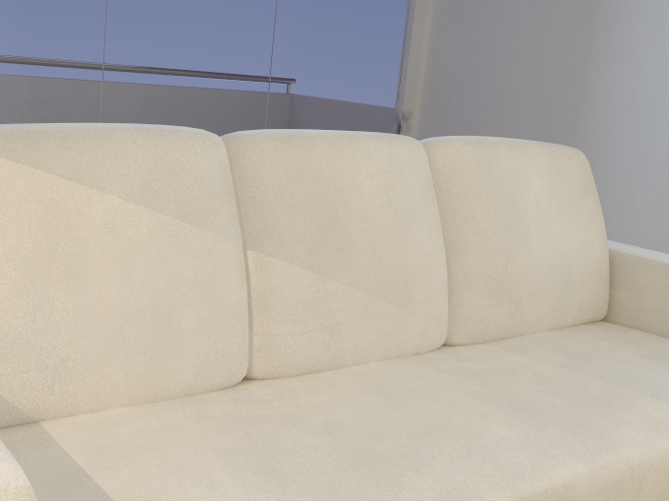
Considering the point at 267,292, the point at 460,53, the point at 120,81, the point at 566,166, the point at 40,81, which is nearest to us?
the point at 267,292

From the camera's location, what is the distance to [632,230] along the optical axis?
4.46 m

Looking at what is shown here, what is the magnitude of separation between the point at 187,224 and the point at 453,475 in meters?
0.64

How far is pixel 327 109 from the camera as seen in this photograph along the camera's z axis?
16.7 ft

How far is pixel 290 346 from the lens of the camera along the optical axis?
5.75ft

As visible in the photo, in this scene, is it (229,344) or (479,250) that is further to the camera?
(479,250)

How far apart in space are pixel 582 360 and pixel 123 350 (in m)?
1.10

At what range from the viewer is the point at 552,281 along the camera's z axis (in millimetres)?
2289

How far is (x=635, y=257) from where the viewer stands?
2.46m

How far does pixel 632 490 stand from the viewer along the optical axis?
1601mm

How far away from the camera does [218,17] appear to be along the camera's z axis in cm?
446

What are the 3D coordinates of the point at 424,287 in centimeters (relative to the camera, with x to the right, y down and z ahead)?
(20, 8, 199)

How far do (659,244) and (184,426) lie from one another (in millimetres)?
3450

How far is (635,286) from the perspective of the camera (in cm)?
246

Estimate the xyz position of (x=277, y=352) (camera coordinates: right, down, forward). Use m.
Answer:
(-0.11, 0.20, 1.74)

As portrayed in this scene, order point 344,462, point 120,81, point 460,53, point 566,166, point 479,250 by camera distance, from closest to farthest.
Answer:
point 344,462 < point 479,250 < point 566,166 < point 120,81 < point 460,53

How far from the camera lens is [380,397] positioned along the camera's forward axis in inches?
66.6

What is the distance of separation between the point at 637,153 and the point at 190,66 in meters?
2.28

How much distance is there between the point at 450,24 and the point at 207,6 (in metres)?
1.60

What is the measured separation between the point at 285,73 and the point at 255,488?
3791mm

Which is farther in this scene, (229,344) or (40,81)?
(40,81)

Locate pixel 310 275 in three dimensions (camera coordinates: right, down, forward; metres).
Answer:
(-0.05, 0.05, 1.78)

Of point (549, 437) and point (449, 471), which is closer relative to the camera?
point (449, 471)
